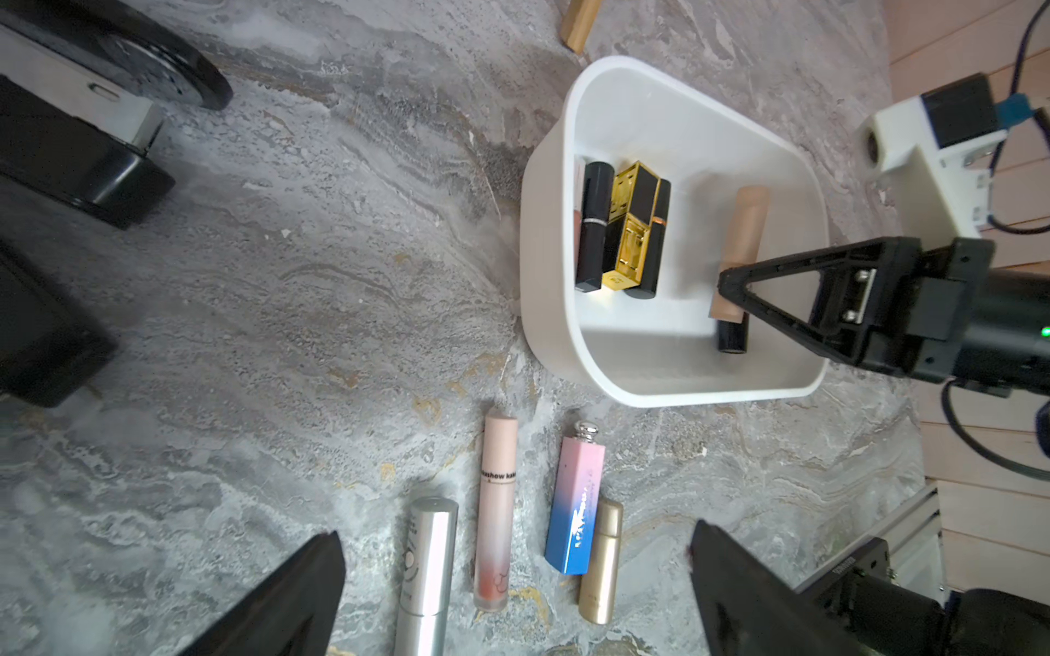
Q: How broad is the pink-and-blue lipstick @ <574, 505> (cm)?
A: 2.6 cm
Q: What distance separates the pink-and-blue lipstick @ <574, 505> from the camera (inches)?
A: 8.3 in
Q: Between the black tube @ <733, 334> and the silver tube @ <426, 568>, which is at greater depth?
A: the black tube
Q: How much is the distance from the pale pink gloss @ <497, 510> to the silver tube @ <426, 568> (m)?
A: 0.041 m
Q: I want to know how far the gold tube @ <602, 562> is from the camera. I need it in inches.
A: 8.7 in
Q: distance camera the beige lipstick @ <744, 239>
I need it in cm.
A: 25.2 cm
